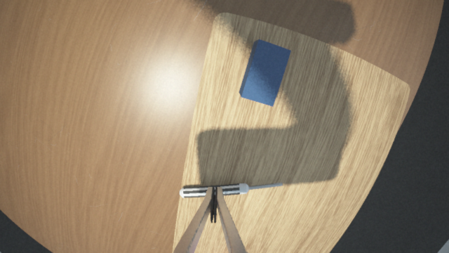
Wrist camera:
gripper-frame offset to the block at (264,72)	right: 0.040 m, up: 0.101 m, forward: 0.013 m
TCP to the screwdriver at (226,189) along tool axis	0.034 m
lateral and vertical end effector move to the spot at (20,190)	left: 0.376 m, down: 0.079 m
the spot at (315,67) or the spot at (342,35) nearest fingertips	the spot at (315,67)
